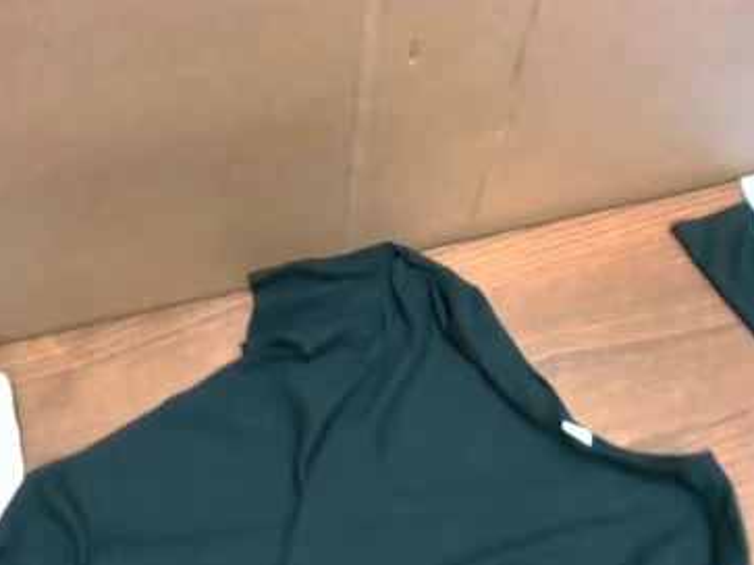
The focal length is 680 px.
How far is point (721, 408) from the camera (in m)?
0.628
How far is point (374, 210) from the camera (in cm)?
63.5
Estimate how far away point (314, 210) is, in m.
0.608
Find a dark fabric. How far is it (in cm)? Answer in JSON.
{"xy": [337, 561], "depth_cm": 56.0}
